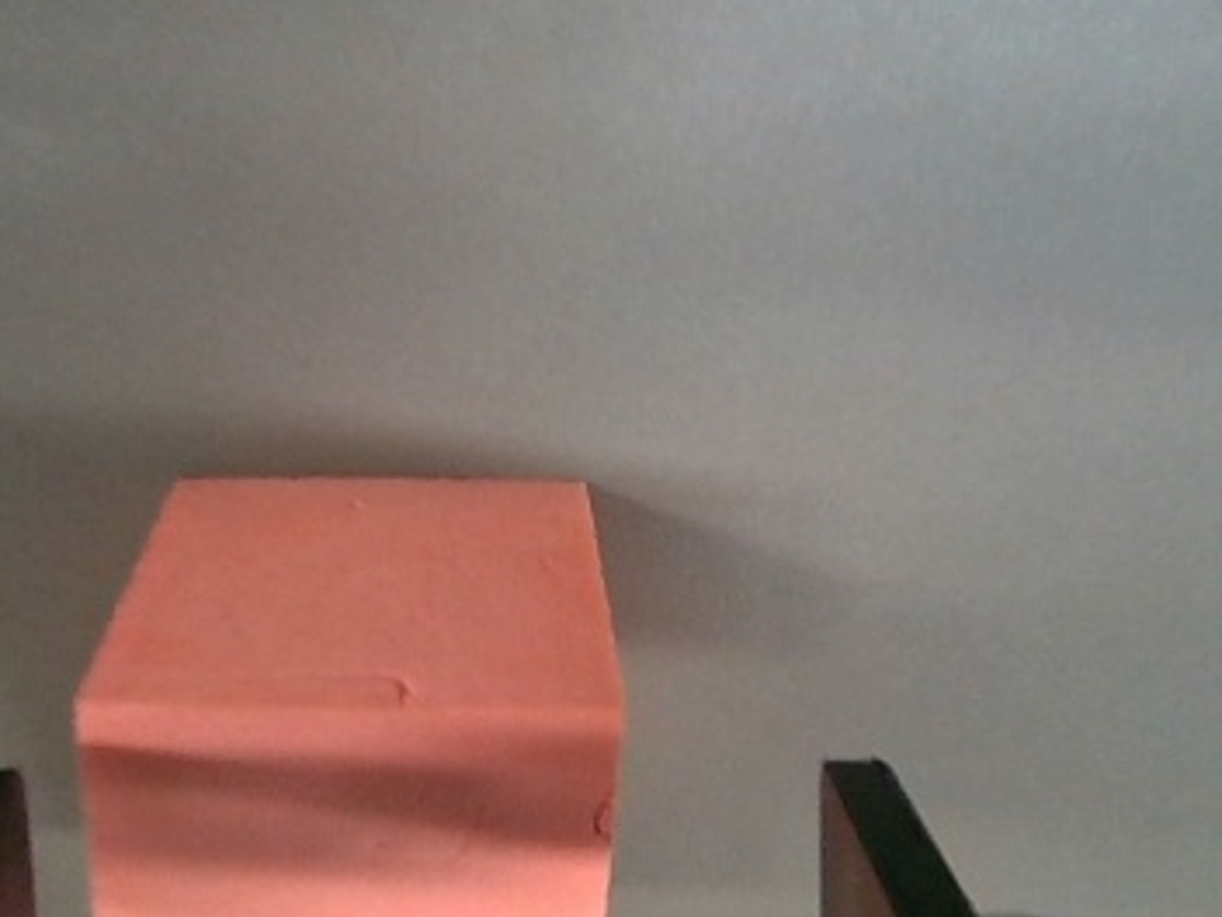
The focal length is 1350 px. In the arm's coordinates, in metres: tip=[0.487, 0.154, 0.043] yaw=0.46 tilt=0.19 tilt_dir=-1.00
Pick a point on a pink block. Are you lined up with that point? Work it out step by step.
Pink block: pixel (352, 703)
Going straight down, the gripper lands at: (430, 783)
Error right in the image ≈ -0.007 m
Error up in the image ≈ 0.019 m
Image right, in the arm's axes = (cos(yaw), sin(yaw)) = (cos(0.46), sin(0.46)) = (0.896, 0.444)
Image up, in the arm's axes = (-sin(yaw), cos(yaw)) = (-0.444, 0.896)
Move = error right · image right + error up · image up = -0.007 · (0.896, 0.444) + 0.019 · (-0.444, 0.896) = (-0.015, 0.014) m
Target = tip + move = (0.487, 0.154) + (-0.015, 0.014) = (0.472, 0.168) m
Distance to move = √((-0.015)² + 0.014²) = 0.021 m
Lined up (within 0.02 m)? 0.021 ≥ 0.02, so no
